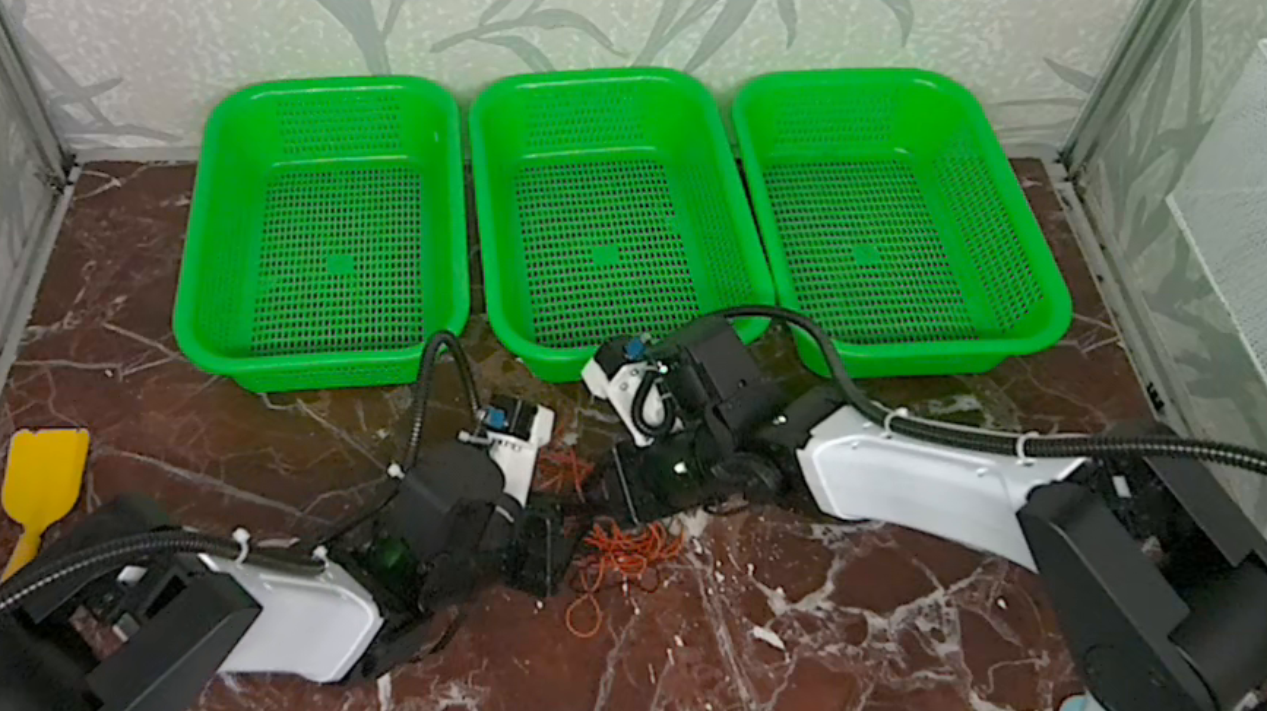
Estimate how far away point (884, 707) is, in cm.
85.6
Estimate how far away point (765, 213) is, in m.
1.058
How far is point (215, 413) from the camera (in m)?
1.030
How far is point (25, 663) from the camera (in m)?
0.478
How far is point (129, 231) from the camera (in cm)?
117.2
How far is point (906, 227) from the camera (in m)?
1.170
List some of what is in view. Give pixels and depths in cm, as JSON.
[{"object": "orange cable", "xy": [671, 578], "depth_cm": 92.0}]
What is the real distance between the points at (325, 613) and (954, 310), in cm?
75.2
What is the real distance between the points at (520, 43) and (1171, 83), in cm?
68.3
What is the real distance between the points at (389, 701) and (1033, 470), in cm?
54.2
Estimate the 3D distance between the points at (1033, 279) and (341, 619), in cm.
73.7
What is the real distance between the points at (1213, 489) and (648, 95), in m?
0.760
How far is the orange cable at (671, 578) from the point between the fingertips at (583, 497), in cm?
10.3
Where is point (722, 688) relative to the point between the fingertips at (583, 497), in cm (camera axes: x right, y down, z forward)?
10.8, 14.1, -5.5
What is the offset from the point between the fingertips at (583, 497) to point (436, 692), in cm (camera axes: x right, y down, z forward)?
-12.1, 14.2, -6.0
